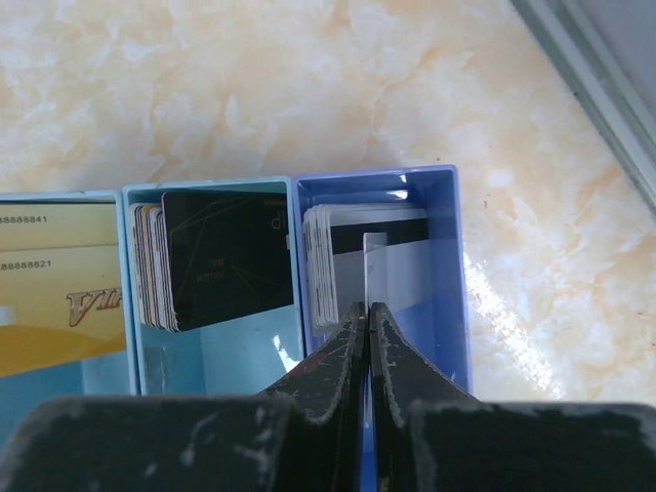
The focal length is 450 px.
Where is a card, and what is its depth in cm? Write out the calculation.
Position in the image: (43, 313)
Edge pixels: (38, 250), (48, 365)
Size in the image = sqrt((48 - 38)**2 + (365 - 250)**2) = 115 px
Real size ~ 5.3 cm
Distance = focal length * real size / size in the image = 450 * 5.3 / 115 = 20.7 cm
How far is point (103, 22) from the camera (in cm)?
25.8
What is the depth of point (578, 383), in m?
0.28
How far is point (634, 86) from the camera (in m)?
0.28
